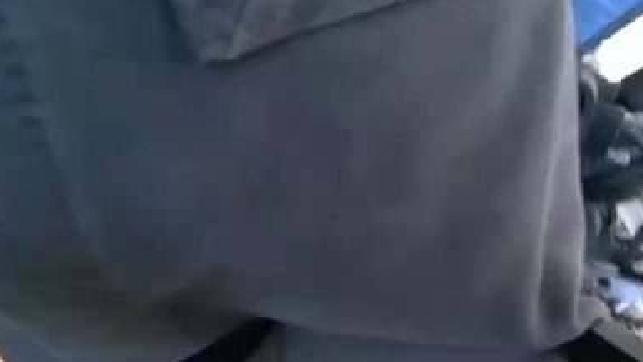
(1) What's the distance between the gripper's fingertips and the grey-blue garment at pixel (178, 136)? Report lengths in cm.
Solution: 6.0 cm
